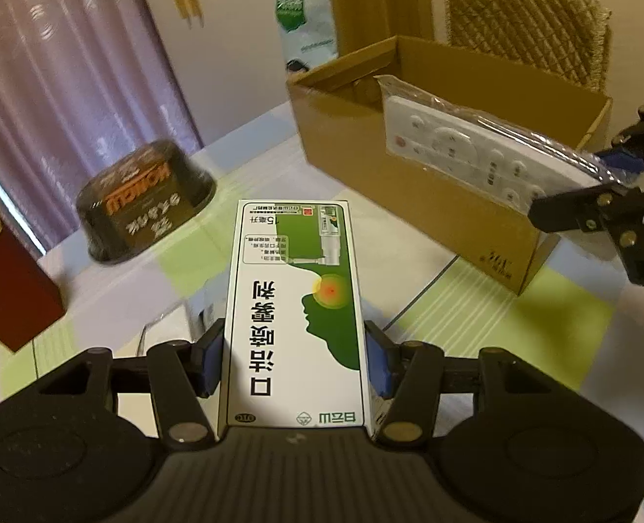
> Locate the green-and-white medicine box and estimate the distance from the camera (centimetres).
x=297, y=312, 14.1 cm
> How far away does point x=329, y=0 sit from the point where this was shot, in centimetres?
38.1 cm
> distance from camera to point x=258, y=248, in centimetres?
15.6 cm
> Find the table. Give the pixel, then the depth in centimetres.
x=476, y=297, 31.6 cm
